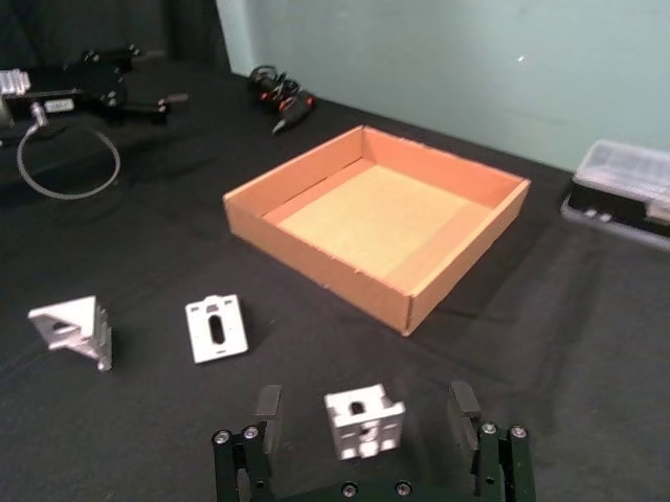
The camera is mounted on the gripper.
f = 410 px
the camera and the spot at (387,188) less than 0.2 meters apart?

Nope.

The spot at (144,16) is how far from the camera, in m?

Around 0.830 meters.

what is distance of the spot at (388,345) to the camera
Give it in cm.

Around 29.1 centimeters.

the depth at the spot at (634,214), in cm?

Around 36.6 centimeters.

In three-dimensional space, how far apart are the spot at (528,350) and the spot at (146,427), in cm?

Around 25.5 centimeters.

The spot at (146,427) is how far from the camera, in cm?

Around 24.6 centimeters.

